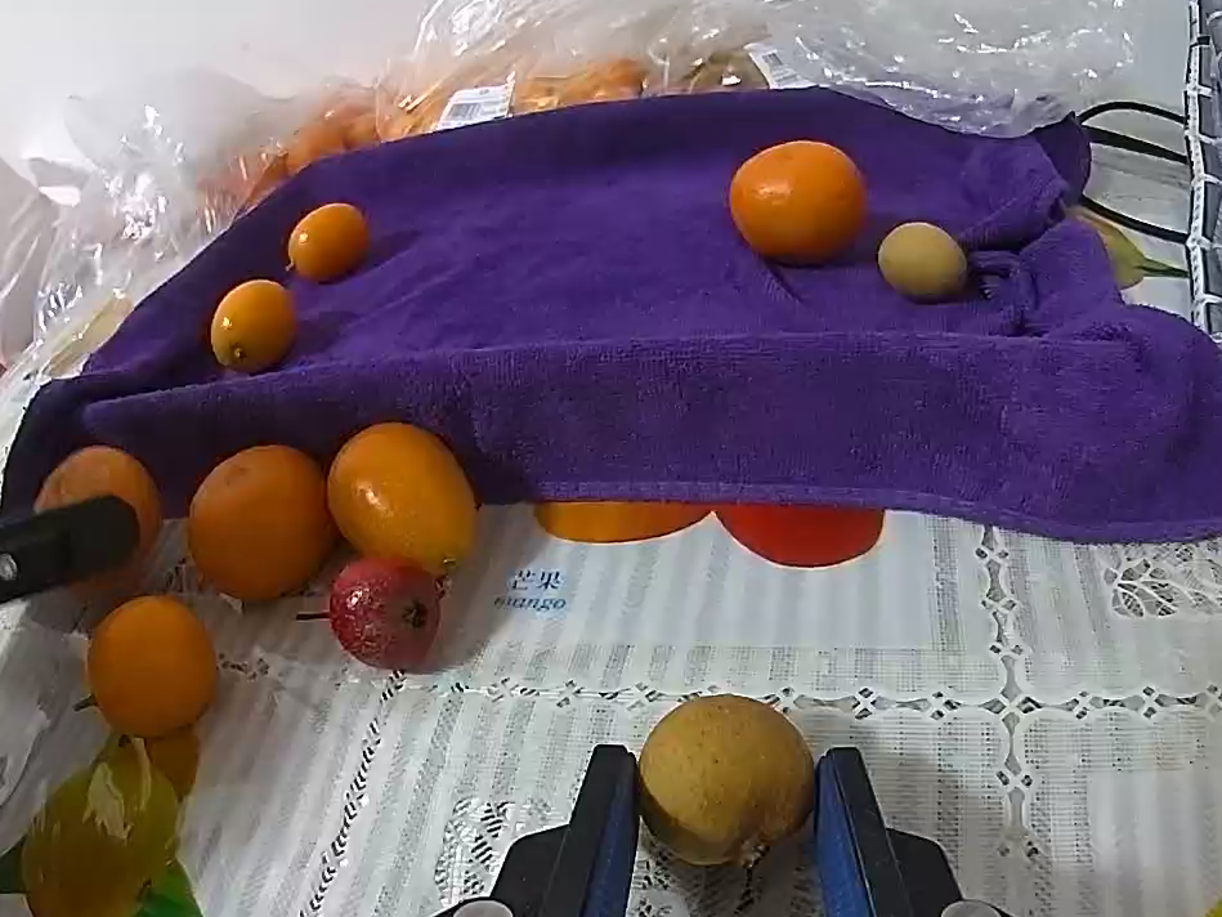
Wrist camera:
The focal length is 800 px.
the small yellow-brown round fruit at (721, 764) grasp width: 0.025 metres
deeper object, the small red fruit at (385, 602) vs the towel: The towel
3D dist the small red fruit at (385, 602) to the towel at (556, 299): 0.133 metres
